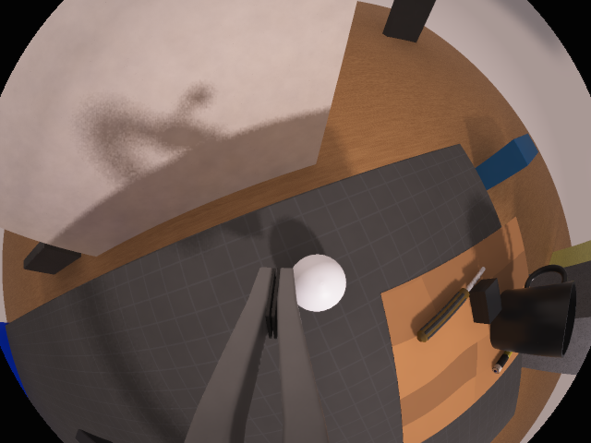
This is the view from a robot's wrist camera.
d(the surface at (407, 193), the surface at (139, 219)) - 89.7 centimetres
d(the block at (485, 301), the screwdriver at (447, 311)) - 5.4 centimetres
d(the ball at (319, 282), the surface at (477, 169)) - 156.8 centimetres
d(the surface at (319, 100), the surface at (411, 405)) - 67.1 centimetres
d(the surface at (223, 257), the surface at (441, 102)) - 194.9 centimetres
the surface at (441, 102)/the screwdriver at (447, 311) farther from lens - the surface at (441, 102)
